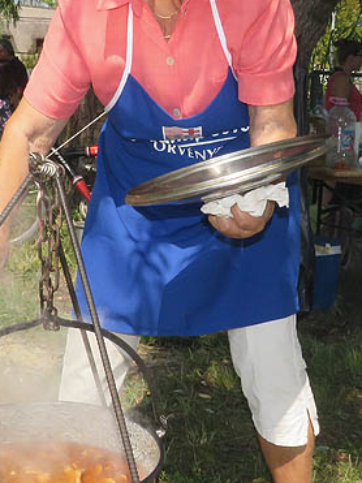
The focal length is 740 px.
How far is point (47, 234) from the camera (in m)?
1.410
